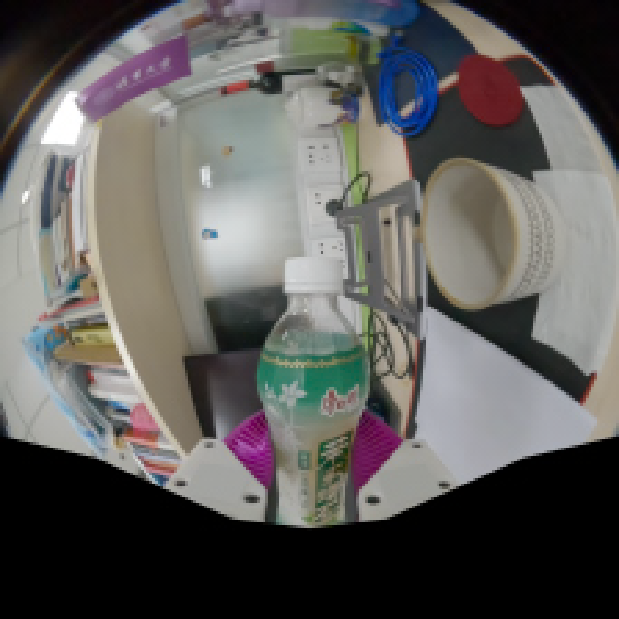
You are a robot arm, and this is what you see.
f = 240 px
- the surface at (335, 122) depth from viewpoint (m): 0.359
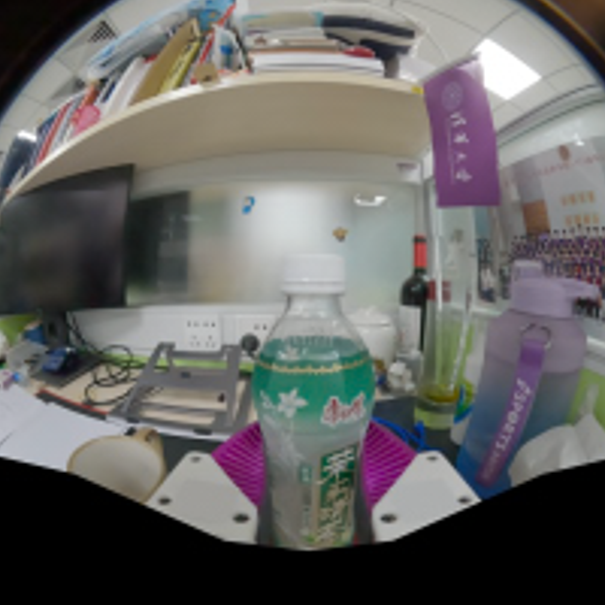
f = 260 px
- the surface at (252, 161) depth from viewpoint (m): 0.495
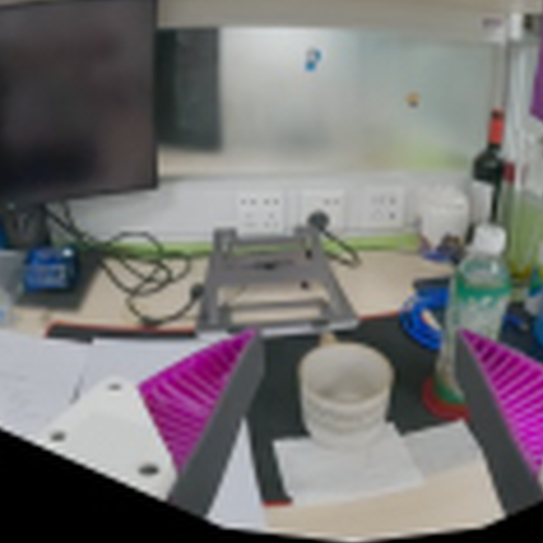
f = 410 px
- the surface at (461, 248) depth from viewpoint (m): 0.671
